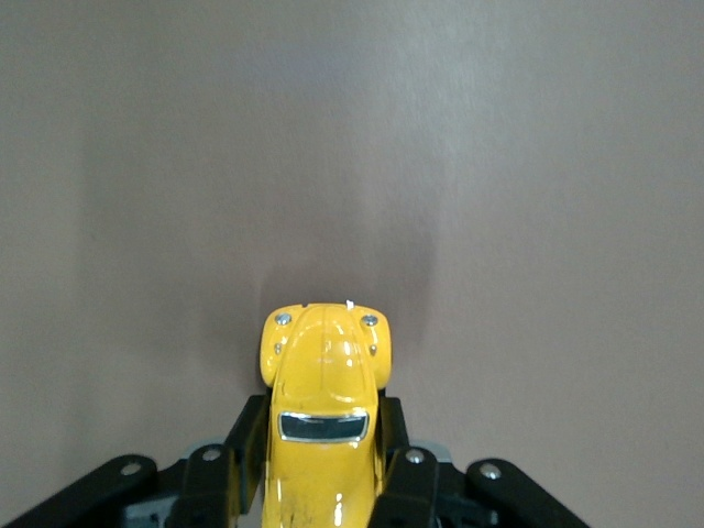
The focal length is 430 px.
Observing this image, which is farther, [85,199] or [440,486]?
[85,199]

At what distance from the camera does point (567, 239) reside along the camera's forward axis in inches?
6.73

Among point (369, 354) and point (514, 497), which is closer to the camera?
point (514, 497)

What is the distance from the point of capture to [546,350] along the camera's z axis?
0.565 ft

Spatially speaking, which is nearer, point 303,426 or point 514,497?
point 514,497

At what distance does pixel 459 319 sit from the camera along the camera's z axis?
0.558ft

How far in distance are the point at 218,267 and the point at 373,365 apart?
0.235 feet

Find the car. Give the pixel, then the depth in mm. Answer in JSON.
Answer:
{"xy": [323, 408], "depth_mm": 130}

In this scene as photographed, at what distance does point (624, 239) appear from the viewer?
0.172m

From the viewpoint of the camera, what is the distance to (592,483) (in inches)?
6.91

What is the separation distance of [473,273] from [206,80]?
0.128m

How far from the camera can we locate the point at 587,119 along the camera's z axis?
0.169 m

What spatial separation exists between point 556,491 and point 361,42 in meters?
0.198

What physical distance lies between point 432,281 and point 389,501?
0.303 feet

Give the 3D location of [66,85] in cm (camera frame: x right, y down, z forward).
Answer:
(-10.9, -6.8, 16.0)

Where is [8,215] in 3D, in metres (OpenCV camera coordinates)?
(-0.132, -0.019, 0.161)

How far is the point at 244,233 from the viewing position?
0.165 meters

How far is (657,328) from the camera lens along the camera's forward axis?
0.174 metres
